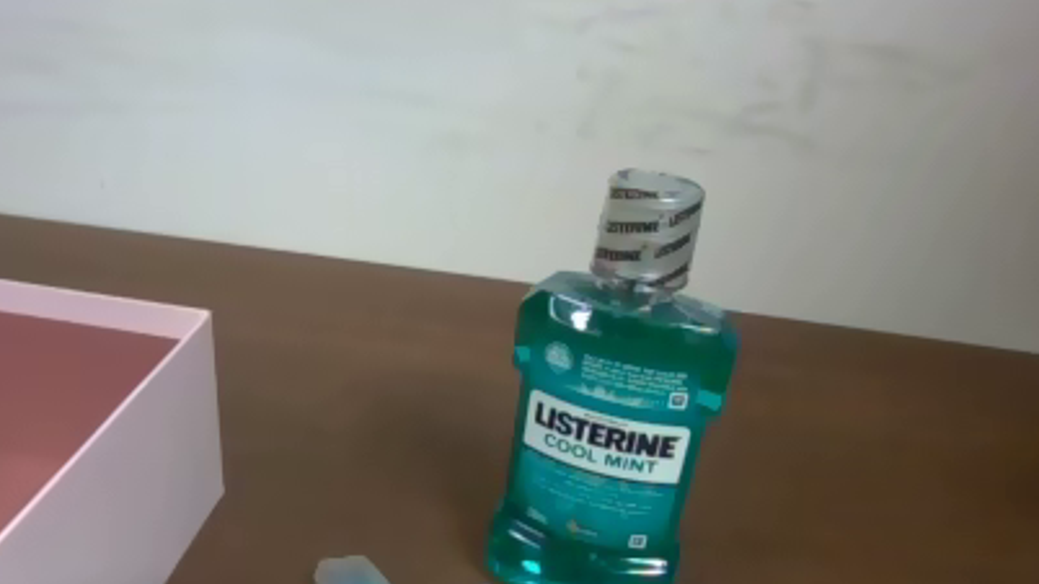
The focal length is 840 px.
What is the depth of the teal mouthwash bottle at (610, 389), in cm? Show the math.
True size ≈ 6.9 cm
Edge pixels: (518, 367), (711, 415)
Size in pixels = √((711 - 518)² + (415 - 367)²) = 199 px
Depth = focal length · true size / size in pixels = 840 · 6.9 / 199 = 29.1 cm
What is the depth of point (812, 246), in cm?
59.8
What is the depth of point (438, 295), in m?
0.597
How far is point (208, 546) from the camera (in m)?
0.354
